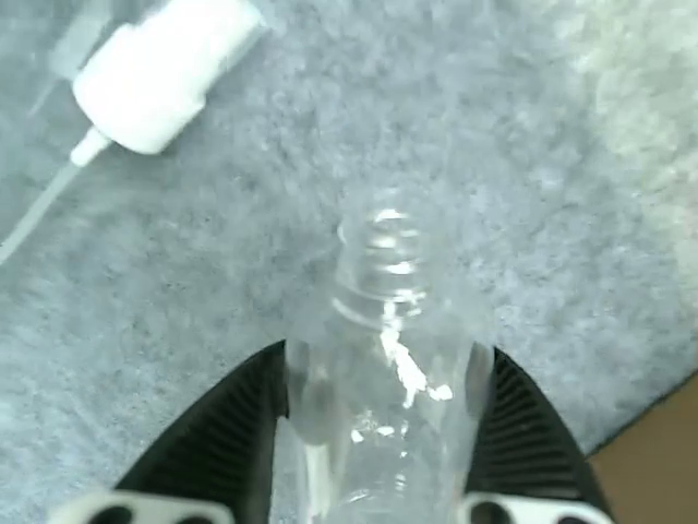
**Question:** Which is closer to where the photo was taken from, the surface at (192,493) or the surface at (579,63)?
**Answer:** surface at (192,493)

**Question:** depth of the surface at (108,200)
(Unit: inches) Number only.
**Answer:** 5.5

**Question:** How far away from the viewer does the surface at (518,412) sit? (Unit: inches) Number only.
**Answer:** 3.9

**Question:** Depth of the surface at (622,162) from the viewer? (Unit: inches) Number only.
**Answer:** 4.9

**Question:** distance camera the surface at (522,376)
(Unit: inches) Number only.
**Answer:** 4.3

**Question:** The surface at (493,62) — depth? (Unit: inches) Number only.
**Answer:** 4.6

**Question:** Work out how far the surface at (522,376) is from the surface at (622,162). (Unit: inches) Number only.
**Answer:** 2.4

